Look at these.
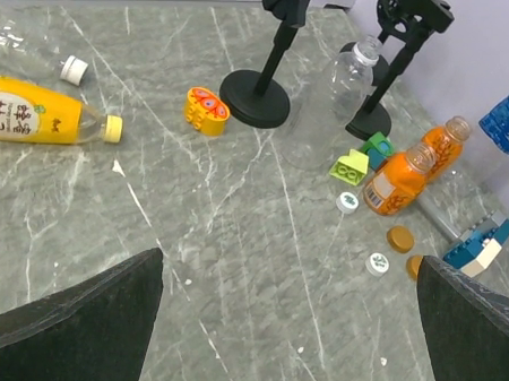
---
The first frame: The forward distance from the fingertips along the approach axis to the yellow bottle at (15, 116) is 26.7cm.
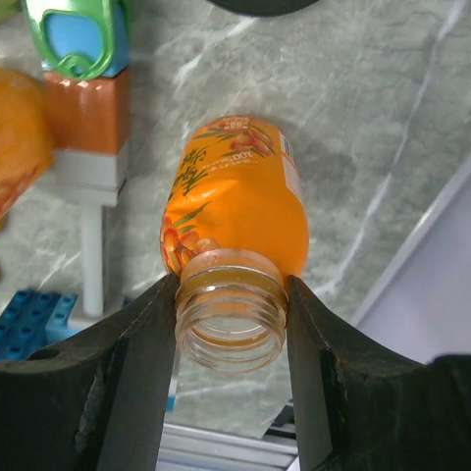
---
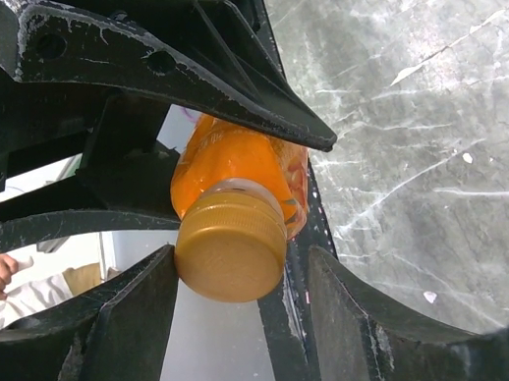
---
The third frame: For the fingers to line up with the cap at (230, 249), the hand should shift 0.3cm left.
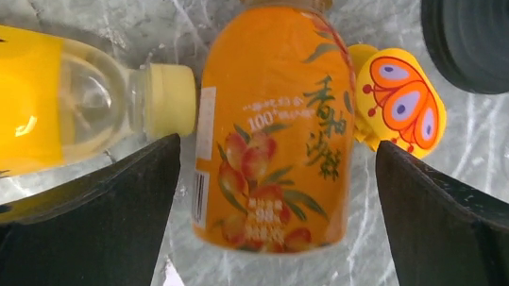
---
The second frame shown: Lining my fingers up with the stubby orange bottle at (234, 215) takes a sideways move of 0.1cm right.
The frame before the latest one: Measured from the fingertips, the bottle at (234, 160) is 3.6cm away.
